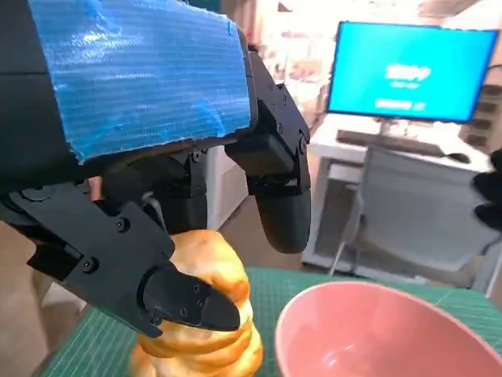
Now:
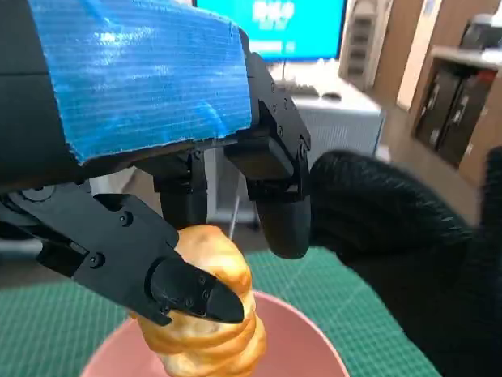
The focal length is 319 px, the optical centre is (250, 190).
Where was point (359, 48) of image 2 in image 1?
[484, 116]
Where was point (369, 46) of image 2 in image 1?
[498, 114]
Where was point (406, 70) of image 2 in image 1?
out of view
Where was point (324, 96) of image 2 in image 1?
[449, 156]
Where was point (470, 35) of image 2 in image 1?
out of view
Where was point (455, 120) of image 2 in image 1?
out of view
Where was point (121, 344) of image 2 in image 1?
[304, 307]
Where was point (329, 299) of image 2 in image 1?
hidden
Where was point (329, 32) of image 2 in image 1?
[464, 96]
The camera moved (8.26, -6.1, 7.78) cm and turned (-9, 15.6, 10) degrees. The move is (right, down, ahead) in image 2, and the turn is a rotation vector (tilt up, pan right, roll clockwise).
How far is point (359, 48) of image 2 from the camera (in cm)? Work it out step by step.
Match in image 1: (484, 116)
Lens distortion: small
With the camera's turn undone = (484, 116) rotated by (9, -15.6, -10) degrees = (361, 45)
Parallax in y = 45 − 48 = -3 px, too small to triangulate
Depth ≈ 421.0 cm
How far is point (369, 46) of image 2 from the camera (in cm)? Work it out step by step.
Match in image 1: (498, 114)
Lens distortion: small
With the camera's turn undone = (498, 114) rotated by (9, -15.6, -10) degrees = (372, 42)
Parallax in y = 42 − 46 = -4 px, too small to triangulate
Depth ≈ 419.7 cm
